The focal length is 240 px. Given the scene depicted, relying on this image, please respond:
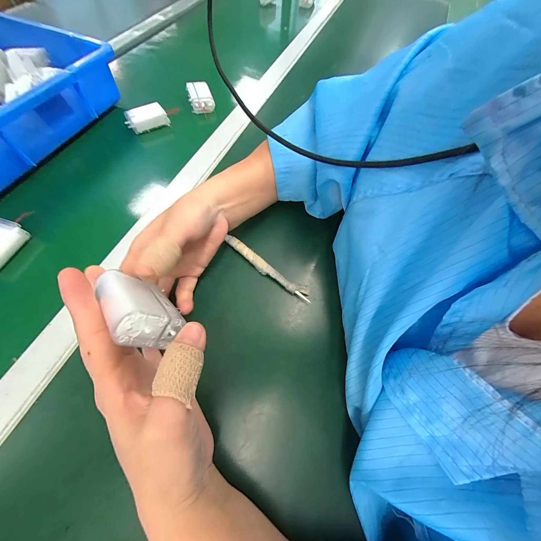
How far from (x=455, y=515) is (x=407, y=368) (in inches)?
2.72

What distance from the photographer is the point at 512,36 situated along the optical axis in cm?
14.1

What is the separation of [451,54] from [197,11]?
2.746 feet

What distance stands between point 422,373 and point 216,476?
0.493 ft

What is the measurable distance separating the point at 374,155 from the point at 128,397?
256 millimetres

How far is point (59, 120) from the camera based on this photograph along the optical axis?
1.081ft

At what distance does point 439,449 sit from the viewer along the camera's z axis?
0.131 meters

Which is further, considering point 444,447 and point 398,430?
point 398,430

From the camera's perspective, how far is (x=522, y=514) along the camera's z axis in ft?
0.333

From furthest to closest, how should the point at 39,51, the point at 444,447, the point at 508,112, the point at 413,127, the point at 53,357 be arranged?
the point at 39,51 → the point at 53,357 → the point at 413,127 → the point at 444,447 → the point at 508,112

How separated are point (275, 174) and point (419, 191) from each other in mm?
146

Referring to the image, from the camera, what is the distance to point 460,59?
0.527 feet

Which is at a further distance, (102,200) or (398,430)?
(102,200)

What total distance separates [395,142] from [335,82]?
0.128 metres

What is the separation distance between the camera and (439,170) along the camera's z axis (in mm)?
172

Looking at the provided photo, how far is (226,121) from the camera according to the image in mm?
401

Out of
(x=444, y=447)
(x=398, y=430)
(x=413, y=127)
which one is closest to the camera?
(x=444, y=447)

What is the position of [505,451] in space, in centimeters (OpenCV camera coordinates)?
(11.4, 8.8, 11.4)

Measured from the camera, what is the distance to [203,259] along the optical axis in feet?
0.808

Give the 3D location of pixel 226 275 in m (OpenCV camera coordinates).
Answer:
(-0.051, 0.006, 0.276)

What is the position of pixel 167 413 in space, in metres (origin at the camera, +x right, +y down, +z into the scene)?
(-0.054, 0.074, 0.123)

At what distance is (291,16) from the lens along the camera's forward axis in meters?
1.287
